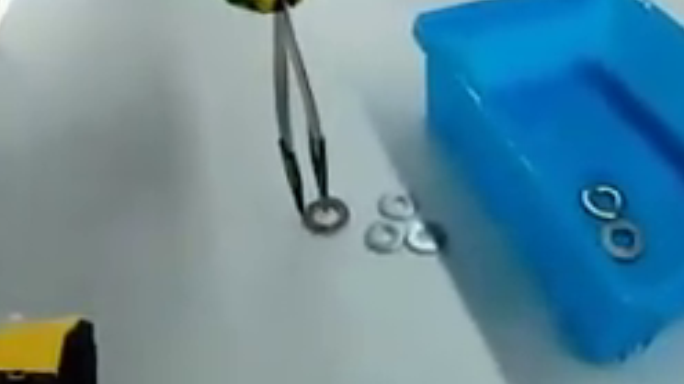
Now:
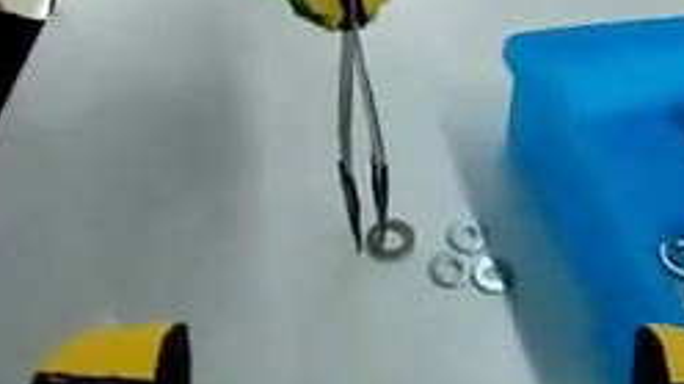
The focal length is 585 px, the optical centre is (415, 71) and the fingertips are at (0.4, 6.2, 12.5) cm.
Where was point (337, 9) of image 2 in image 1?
out of view
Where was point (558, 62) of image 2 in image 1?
[467, 35]
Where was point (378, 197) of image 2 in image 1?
[318, 171]
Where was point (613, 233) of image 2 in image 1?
[533, 186]
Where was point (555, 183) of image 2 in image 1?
[475, 147]
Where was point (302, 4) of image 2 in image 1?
out of view
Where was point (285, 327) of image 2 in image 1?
[236, 310]
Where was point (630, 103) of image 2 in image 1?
[540, 66]
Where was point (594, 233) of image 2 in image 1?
[514, 188]
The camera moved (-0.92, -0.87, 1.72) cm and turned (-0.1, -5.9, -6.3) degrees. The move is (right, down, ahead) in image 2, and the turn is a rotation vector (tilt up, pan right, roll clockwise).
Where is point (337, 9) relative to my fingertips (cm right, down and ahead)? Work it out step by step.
Same point in image 1: out of view, so can't triangulate
Estimated depth ≈ 14.9 cm
Right of the camera = (x - centre x) · depth / focal length = (337 - 415) · 14.9 / 585 = -2.0 cm
Down from the camera = (y - centre y) · depth / focal length = (9 - 71) · 14.9 / 585 = -1.6 cm
From the fingertips = (right, down, depth) - fingertips = (-2.0, -1.6, 14.9) - (0.4, 6.2, 12.5) = (-2.4, -7.8, 2.4) cm
Between the fingers? no
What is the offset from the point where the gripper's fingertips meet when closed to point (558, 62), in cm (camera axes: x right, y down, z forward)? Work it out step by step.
Same point in image 1: (467, 35)
Lens distortion: too large to triangulate
Estimated depth ≈ 25.7 cm
Right of the camera = (x - centre x) · depth / focal length = (558 - 415) · 25.7 / 585 = 6.3 cm
Down from the camera = (y - centre y) · depth / focal length = (62 - 71) · 25.7 / 585 = -0.4 cm
From the fingertips = (right, down, depth) - fingertips = (6.3, -0.4, 25.7) - (0.4, 6.2, 12.5) = (5.9, -6.6, 13.2) cm
Between the fingers? no
